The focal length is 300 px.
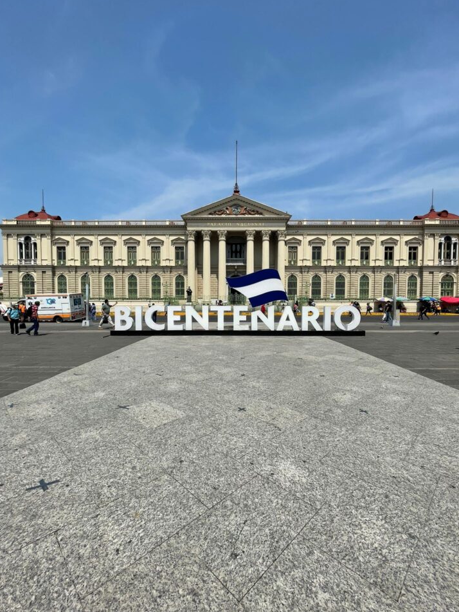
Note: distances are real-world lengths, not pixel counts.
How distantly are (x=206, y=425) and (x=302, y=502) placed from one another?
2.04 metres

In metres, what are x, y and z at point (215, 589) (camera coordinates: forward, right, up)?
(1.93, -0.10, -1.87)

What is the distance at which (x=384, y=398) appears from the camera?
18.8 feet

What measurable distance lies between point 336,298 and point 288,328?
31.7 meters

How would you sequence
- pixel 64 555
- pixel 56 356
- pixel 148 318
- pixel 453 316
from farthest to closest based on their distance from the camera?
pixel 453 316 > pixel 148 318 > pixel 56 356 > pixel 64 555

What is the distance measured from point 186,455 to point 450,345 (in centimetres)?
1334

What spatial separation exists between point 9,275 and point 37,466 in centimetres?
5596

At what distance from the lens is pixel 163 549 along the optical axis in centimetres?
227

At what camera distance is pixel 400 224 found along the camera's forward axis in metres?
47.9

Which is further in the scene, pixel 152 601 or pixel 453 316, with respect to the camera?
pixel 453 316

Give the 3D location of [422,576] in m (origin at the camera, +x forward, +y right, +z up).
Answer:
(2.02, 1.34, -1.88)

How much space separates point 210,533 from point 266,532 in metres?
0.46

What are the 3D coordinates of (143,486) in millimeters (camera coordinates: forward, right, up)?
(3069, -892, -1877)

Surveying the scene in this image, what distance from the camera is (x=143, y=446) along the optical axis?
3.92 meters

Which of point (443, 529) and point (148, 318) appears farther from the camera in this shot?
point (148, 318)

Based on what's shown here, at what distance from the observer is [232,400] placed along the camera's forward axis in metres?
5.64

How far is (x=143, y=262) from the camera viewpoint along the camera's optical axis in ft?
162

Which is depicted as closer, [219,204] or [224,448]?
[224,448]

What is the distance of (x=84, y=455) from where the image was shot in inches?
145

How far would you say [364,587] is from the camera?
1934 mm

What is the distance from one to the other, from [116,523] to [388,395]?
538cm

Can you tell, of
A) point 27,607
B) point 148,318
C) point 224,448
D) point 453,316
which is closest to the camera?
point 27,607

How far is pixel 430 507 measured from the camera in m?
2.73
